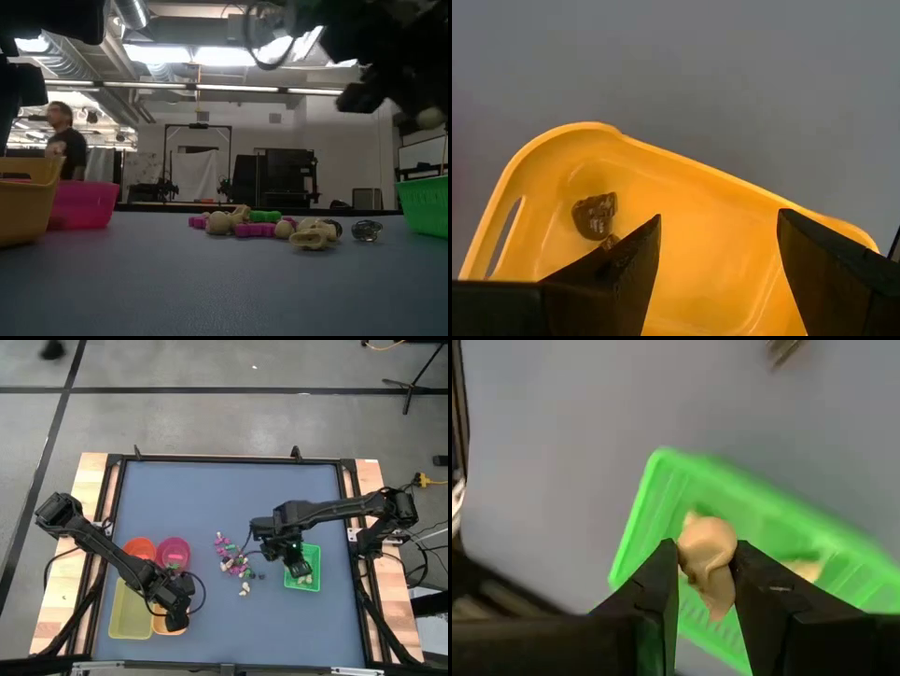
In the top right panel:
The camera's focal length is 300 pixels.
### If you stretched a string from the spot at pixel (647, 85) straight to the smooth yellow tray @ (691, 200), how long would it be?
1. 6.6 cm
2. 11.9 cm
1

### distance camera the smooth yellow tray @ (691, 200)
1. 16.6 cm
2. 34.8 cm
1

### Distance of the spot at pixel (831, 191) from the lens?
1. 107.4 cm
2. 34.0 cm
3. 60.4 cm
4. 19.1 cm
4

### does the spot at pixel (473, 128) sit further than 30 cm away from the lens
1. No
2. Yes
1

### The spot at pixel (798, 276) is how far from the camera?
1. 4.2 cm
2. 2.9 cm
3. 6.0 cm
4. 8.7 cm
4

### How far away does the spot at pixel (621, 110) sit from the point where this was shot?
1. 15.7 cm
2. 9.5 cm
1

